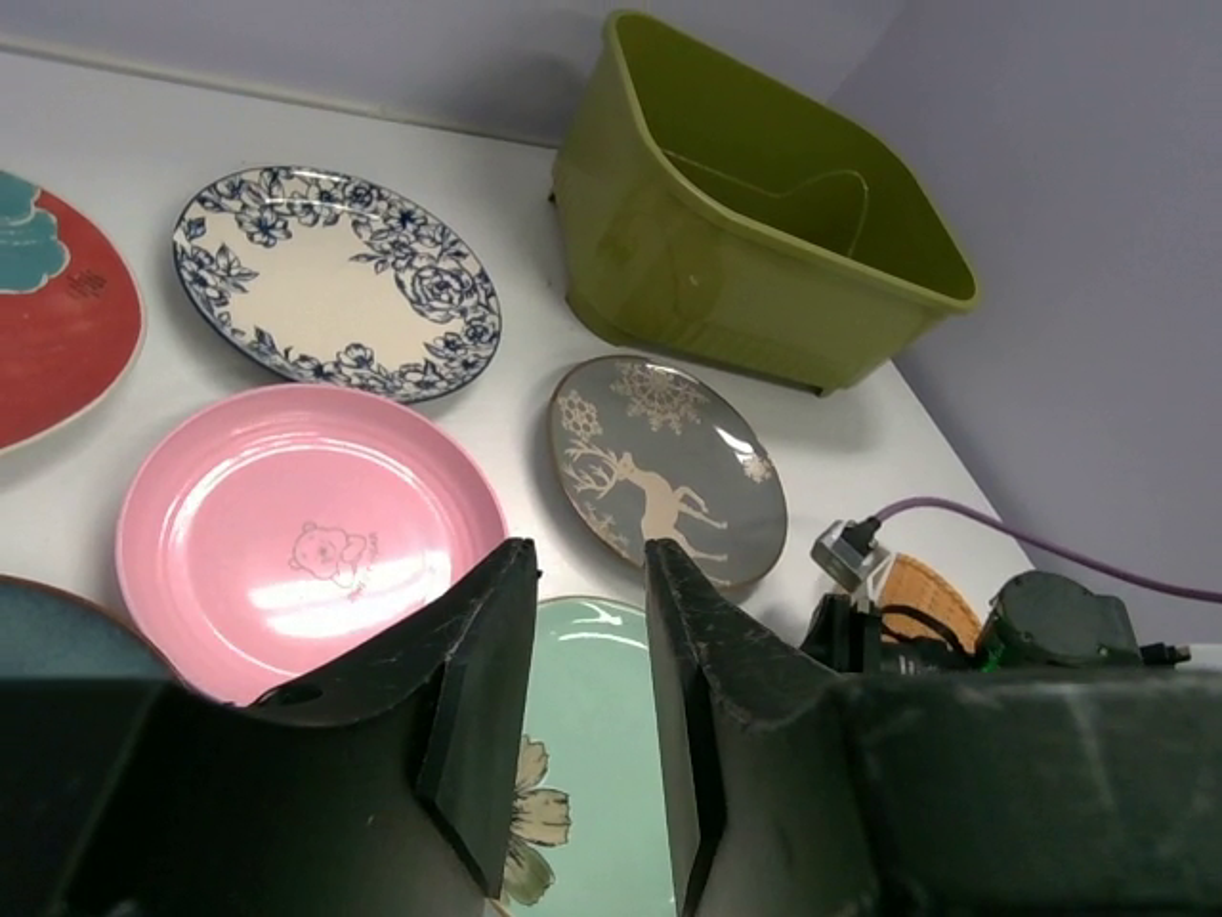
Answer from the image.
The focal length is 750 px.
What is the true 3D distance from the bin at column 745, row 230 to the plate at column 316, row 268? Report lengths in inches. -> 11.8 inches
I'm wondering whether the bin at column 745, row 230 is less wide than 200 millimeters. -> no
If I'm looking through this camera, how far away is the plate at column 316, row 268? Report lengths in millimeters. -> 513 millimeters
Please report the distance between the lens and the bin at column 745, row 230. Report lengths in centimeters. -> 52.2 centimeters
